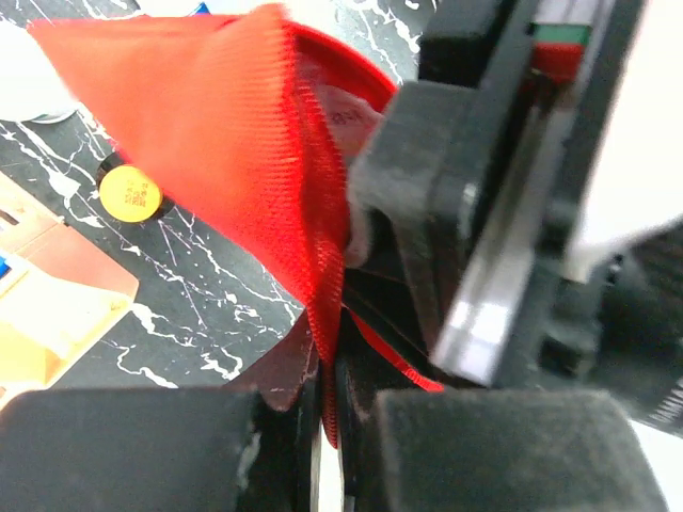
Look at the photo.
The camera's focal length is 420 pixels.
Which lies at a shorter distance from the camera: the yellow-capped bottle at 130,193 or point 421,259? Closer: point 421,259
